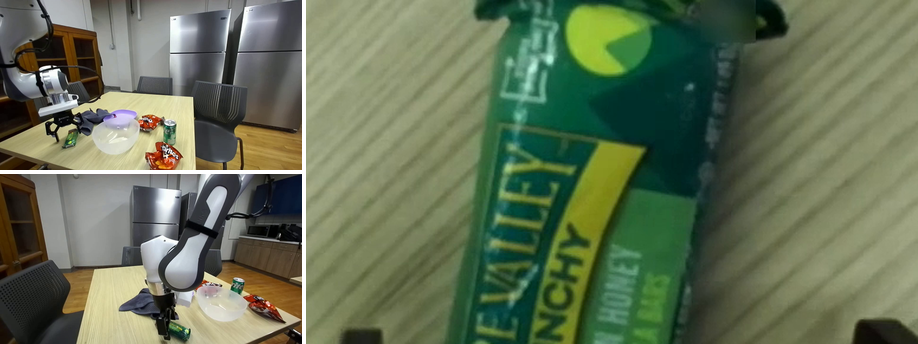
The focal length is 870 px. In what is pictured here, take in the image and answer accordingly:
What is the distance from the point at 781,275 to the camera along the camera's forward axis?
0.179m

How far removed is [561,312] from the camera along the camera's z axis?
15.3 cm

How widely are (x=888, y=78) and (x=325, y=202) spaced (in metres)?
0.112

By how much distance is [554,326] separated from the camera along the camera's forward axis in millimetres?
153

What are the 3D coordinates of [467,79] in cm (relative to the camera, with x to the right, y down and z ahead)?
(-2.9, -1.8, 17.2)

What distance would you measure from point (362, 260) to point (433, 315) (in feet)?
0.060

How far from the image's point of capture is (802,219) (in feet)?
0.588

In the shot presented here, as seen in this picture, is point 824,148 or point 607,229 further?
point 824,148

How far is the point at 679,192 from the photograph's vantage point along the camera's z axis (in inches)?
6.22

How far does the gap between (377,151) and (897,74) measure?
101mm

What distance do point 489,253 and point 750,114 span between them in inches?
2.35

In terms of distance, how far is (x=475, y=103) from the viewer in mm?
172

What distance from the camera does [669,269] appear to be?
0.158 metres

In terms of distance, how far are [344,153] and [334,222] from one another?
14mm

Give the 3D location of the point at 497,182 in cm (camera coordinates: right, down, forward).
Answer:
(-2.0, 0.2, 15.5)

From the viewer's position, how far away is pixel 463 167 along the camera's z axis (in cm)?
17.2

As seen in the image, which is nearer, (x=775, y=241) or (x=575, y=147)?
(x=575, y=147)

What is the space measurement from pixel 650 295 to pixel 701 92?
0.037 m

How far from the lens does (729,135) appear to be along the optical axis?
178 millimetres

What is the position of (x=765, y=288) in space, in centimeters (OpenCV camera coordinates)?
(3.0, 2.4, 17.8)
